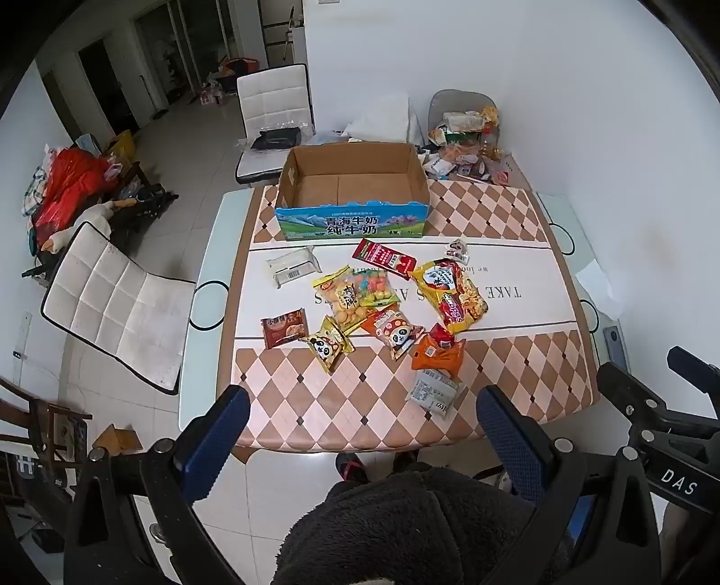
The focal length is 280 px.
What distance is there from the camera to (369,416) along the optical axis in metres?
0.479

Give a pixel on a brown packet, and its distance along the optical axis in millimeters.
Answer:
(284,329), 541 millimeters

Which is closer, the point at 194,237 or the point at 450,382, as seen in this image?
the point at 450,382

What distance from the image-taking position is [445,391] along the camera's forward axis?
1.614 feet

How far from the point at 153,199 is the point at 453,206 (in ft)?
6.845

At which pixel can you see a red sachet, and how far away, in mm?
(383, 257), 607 mm

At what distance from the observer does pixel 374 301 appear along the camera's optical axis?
22.17 inches

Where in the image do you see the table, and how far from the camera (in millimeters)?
(216, 252), 623 millimeters

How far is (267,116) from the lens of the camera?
1175 millimetres

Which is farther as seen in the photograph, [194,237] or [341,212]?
[194,237]

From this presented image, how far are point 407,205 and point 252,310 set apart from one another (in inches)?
15.53

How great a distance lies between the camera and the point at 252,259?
61.1cm

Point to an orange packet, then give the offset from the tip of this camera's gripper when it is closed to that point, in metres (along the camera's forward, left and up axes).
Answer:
(439, 353), offset (0.368, -0.152, -0.059)

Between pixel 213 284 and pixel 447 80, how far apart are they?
1.253m

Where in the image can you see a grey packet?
(432,392)

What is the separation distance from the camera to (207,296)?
1.881 ft

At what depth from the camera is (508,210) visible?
2.252 ft

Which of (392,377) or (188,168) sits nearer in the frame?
(392,377)

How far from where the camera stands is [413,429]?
0.469m

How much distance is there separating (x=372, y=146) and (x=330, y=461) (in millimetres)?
1142

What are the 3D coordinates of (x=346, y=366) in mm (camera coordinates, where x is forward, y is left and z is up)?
(517, 24, -119)

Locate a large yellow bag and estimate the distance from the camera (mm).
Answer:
(450,288), 565 mm

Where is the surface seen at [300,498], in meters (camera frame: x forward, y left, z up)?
(0.932, 0.247, -0.824)
